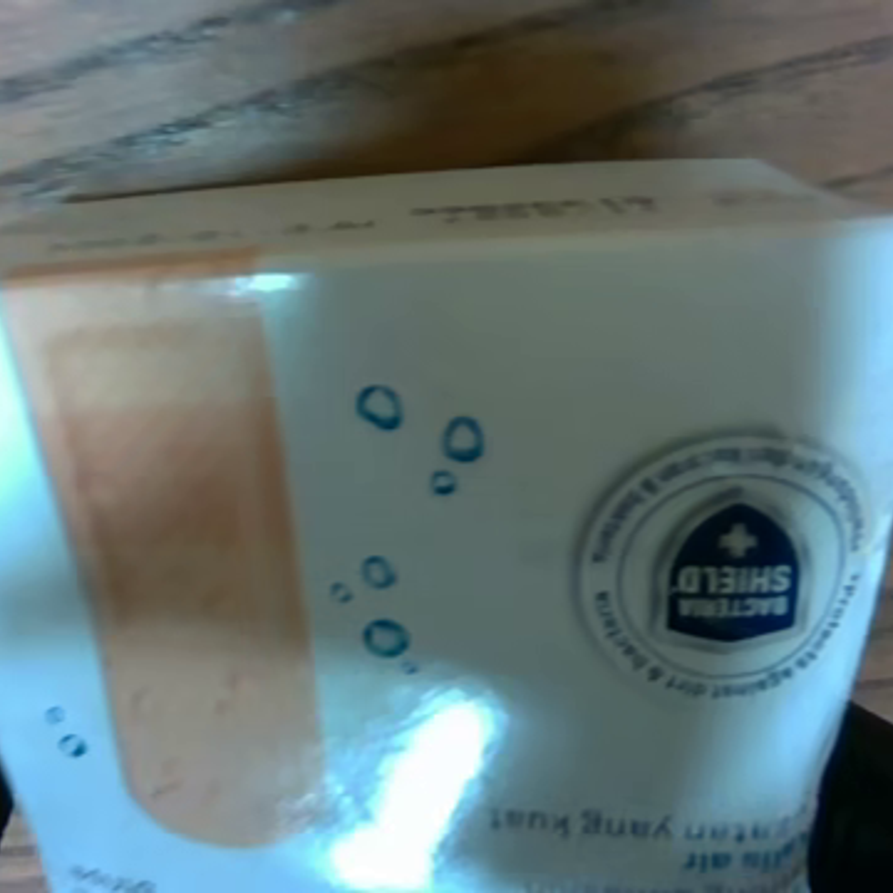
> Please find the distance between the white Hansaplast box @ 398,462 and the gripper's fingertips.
5.0 cm
